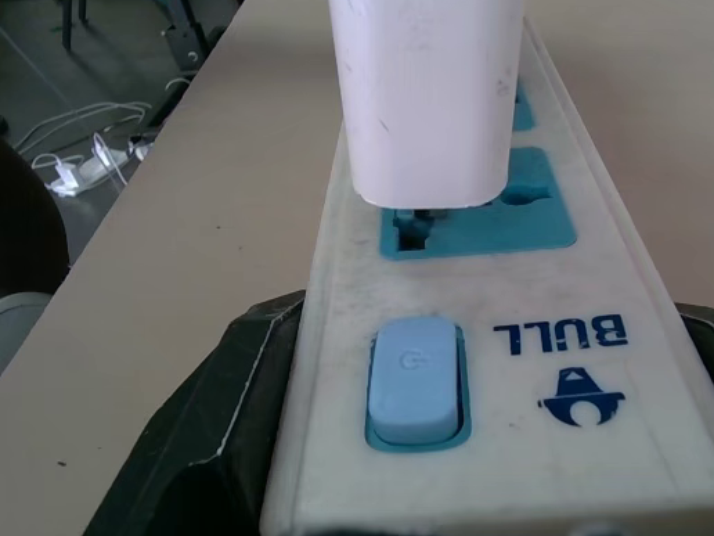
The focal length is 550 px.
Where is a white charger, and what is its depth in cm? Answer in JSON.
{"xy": [425, 60], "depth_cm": 6.7}
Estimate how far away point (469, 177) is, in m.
0.078
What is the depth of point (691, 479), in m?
0.060
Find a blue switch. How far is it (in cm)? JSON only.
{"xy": [414, 380], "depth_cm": 6.8}
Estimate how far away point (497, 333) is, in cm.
7.7
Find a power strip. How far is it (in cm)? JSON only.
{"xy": [554, 344], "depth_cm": 7.5}
